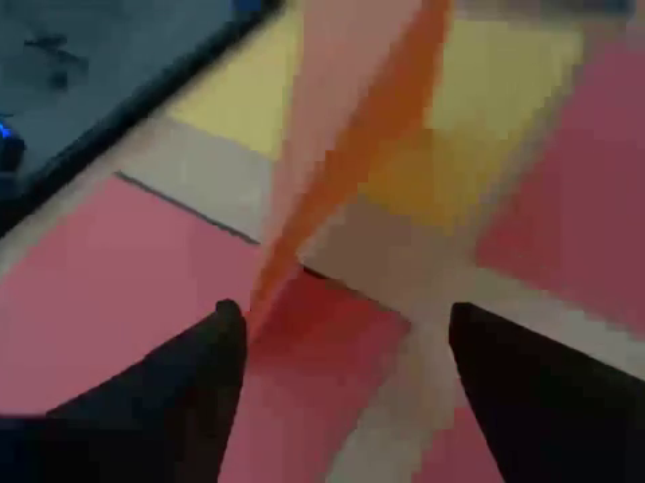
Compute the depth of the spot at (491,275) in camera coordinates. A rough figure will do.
Depth: 26cm.

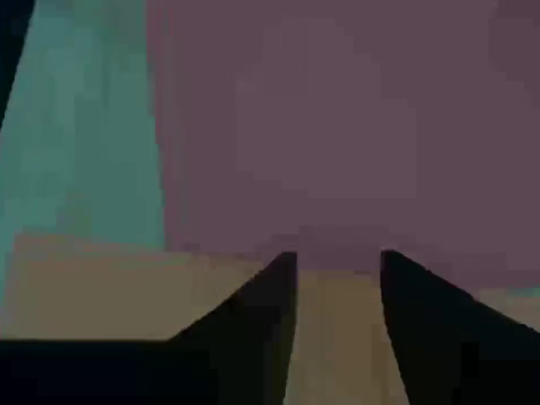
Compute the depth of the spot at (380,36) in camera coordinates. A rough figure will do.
Depth: 15cm.

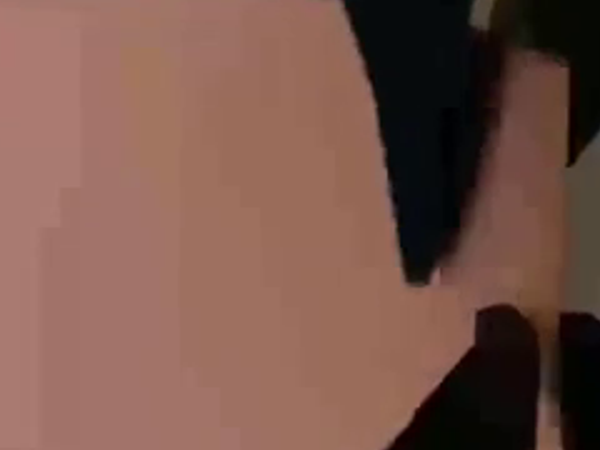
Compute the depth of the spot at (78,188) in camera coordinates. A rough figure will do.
Depth: 19cm.

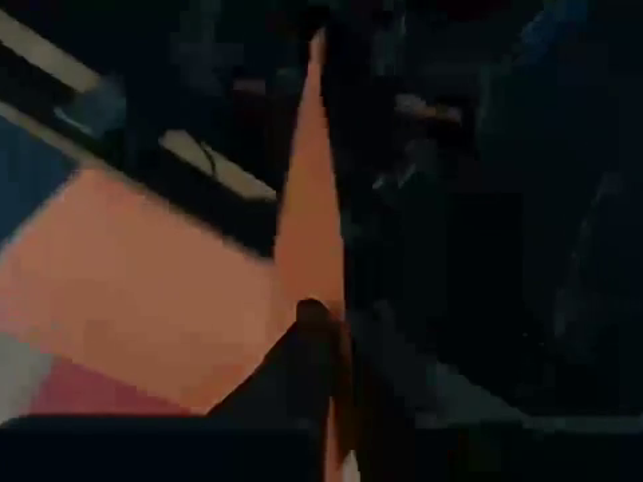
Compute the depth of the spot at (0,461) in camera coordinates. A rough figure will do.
Depth: 3cm.

